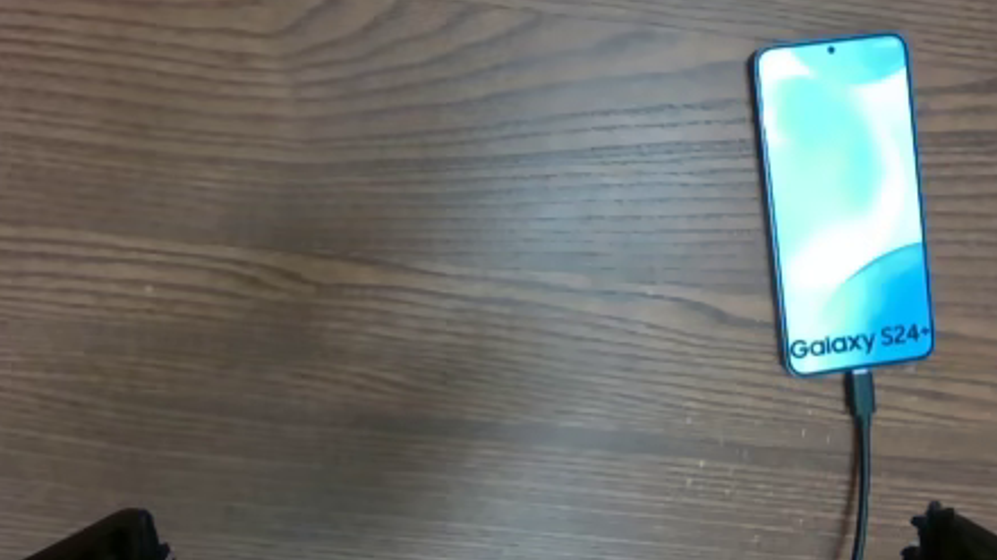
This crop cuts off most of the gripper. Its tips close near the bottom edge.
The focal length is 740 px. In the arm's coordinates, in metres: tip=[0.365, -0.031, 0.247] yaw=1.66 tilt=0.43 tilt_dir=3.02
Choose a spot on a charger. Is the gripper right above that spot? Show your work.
Charger: pixel (862, 497)
Where the gripper would land: (467, 344)
Gap right in the picture: about 0.195 m
Gap up in the picture: about -0.077 m
Picture right, in the arm's axes = (cos(yaw), sin(yaw)) = (cos(1.66), sin(1.66)) = (-0.089, 0.996)
Picture up, in the arm's axes = (-sin(yaw), cos(yaw)) = (-0.996, -0.089)
Move = gap right * picture right + gap up * picture up = 0.195 * (-0.089, 0.996) + (-0.077) * (-0.996, -0.089) = (0.059, 0.201) m
New position = tip + move = (0.365, -0.031) + (0.059, 0.201) = (0.424, 0.170) m
Length of the move = sqrt(0.059^2 + 0.201^2) = 0.209 m
Lined up (within 0.02 m)? 0.209 >= 0.02, so no
